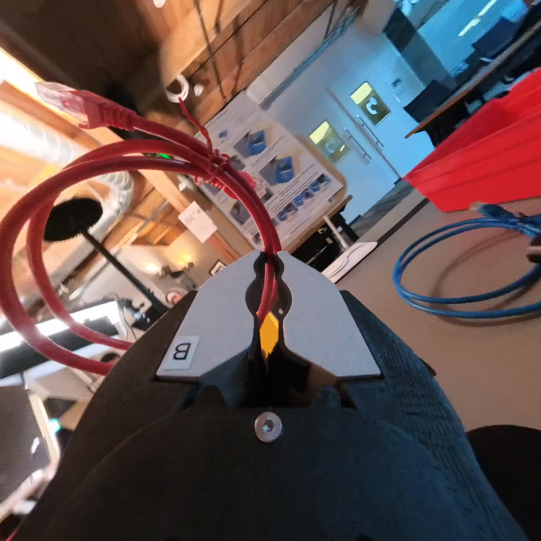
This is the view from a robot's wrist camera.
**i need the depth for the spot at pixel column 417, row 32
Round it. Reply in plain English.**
The distance from the camera to the spot at pixel column 417, row 32 is 3.9 m.

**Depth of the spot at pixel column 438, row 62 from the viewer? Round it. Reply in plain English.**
In this image, the depth of the spot at pixel column 438, row 62 is roughly 4.0 m.

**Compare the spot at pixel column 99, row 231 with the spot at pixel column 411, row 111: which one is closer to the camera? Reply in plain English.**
For the spot at pixel column 99, row 231 versus the spot at pixel column 411, row 111, closer to the camera is the spot at pixel column 411, row 111.

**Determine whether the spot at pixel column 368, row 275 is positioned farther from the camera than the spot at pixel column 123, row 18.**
nope

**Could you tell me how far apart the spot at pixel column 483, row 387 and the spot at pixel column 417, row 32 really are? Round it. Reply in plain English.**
The direct distance between the spot at pixel column 483, row 387 and the spot at pixel column 417, row 32 works out to 6.1 m.

